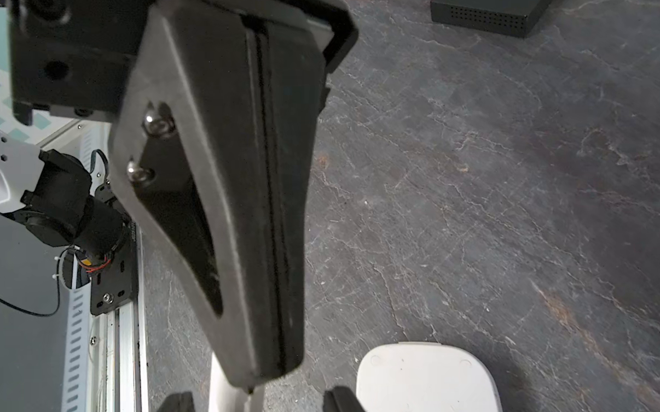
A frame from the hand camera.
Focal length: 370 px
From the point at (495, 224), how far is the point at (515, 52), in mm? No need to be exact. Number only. 178
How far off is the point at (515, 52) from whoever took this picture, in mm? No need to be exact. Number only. 412
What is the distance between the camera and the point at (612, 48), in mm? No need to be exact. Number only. 383
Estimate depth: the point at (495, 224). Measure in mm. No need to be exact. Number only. 343
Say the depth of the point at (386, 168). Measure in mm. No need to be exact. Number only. 395
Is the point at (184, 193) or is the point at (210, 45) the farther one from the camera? point at (184, 193)
